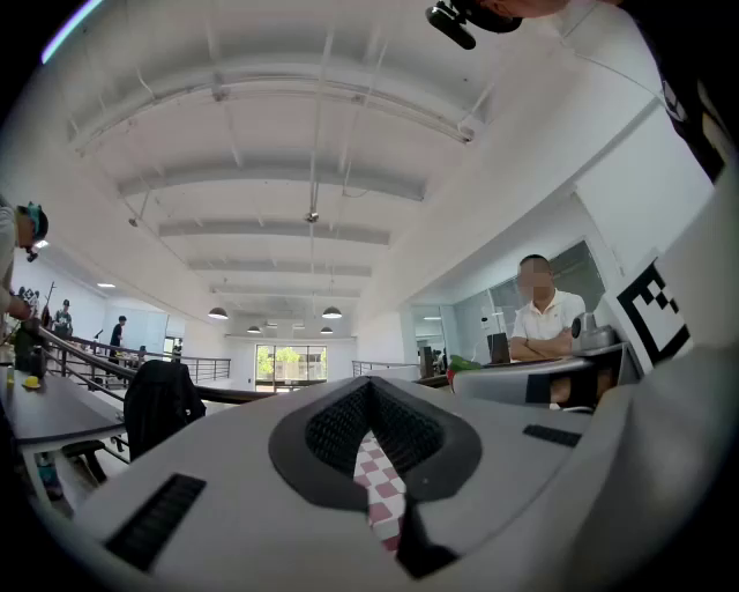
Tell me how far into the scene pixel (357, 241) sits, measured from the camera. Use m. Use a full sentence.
The estimated depth of pixel (357, 241) from the camera is 4.147 metres.
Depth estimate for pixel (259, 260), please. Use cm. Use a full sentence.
From where the picture was taken, pixel (259, 260) is about 484.9 centimetres away.
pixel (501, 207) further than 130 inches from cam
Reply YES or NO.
NO.
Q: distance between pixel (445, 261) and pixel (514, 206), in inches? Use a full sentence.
The distance from pixel (445, 261) to pixel (514, 206) is 49.7 inches.
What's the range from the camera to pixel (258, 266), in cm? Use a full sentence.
In this image, the depth of pixel (258, 266) is roughly 486.1 centimetres.
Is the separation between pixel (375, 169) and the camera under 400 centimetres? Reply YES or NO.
YES.
